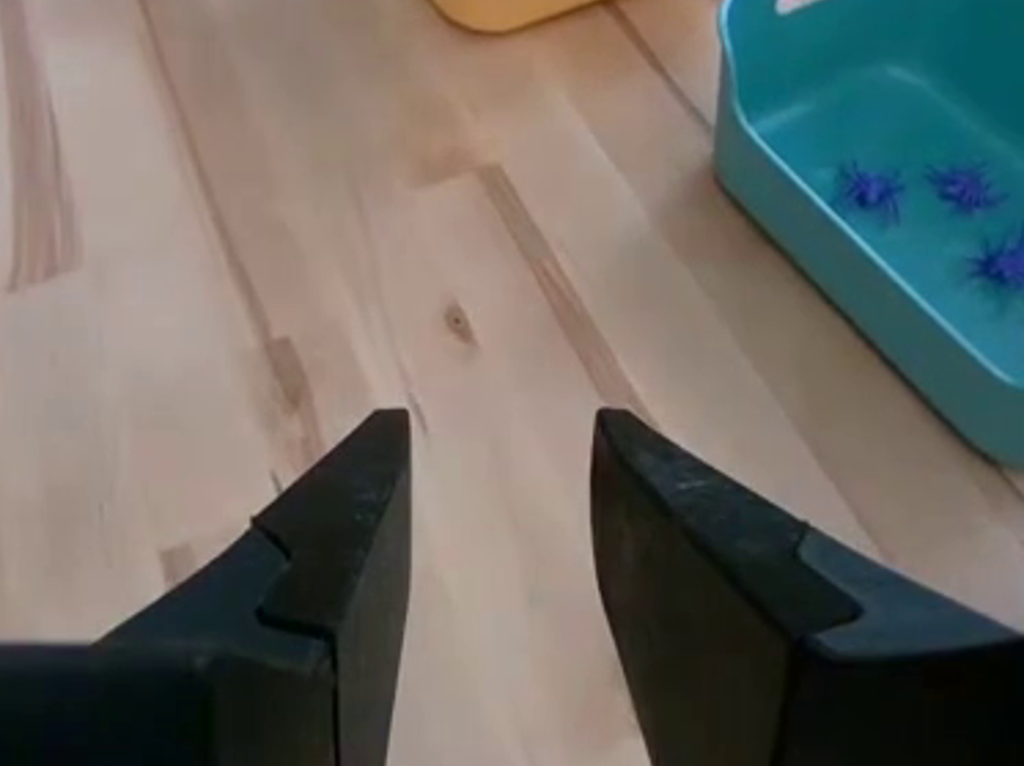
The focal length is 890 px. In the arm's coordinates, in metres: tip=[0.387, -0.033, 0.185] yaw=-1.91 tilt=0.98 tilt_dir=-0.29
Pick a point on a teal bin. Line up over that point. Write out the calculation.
Teal bin: at (1017, 152)
Going straight down, the gripper lands at: (519, 737)
Error right in the picture ≈ 0.220 m
Error up in the picture ≈ 0.216 m
Picture right, in the arm's axes = (cos(yaw), sin(yaw)) = (cos(-1.91), sin(-1.91)) = (-0.333, -0.943)
Picture up, in the arm's axes = (-sin(yaw), cos(yaw)) = (0.943, -0.333)
Move = error right × picture right + error up × picture up = 0.220 × (-0.333, -0.943) + 0.216 × (0.943, -0.333) = (0.130, -0.279) m
Target = tip + move = (0.387, -0.033) + (0.130, -0.279) = (0.517, -0.312) m
Distance to move = √(0.130² + (-0.279)²) = 0.308 m
Lined up before the move (within 0.02 m)? 0.308 ≥ 0.02, so no
